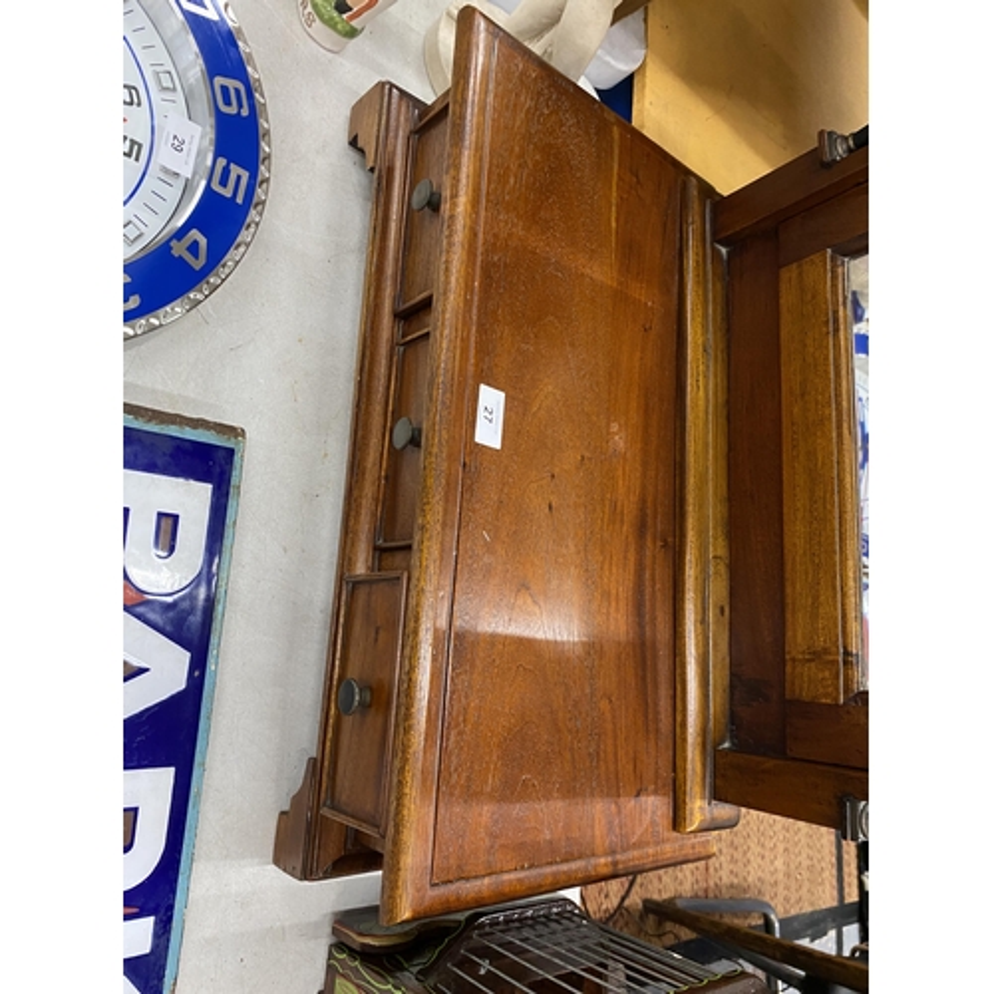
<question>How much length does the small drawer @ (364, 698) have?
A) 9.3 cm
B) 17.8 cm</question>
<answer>B)</answer>
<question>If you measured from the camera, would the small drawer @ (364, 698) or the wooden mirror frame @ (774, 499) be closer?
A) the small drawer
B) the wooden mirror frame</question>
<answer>A)</answer>
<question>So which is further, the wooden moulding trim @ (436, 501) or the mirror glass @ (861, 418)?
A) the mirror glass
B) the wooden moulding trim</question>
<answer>A)</answer>
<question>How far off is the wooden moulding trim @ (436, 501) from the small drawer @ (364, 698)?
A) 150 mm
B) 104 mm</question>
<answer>A)</answer>
